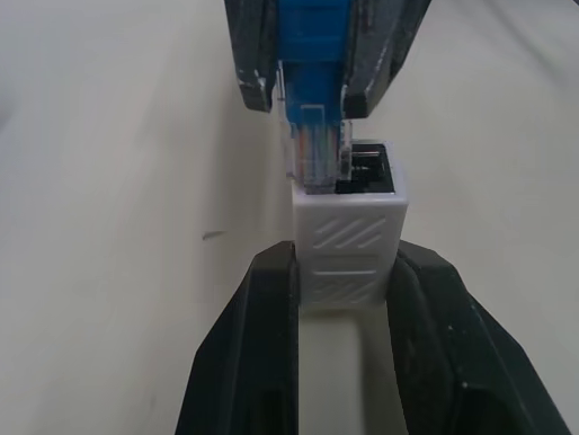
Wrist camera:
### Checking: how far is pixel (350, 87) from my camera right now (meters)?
Pixel (350, 87) sits about 0.07 m away.

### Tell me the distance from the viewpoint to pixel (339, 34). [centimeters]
About 7 cm.

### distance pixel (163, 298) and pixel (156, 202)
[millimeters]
~44 mm

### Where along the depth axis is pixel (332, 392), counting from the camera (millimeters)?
Roughly 102 mm from the viewpoint.

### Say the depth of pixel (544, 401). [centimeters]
Depth: 6 cm.

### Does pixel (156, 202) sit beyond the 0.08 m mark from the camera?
yep

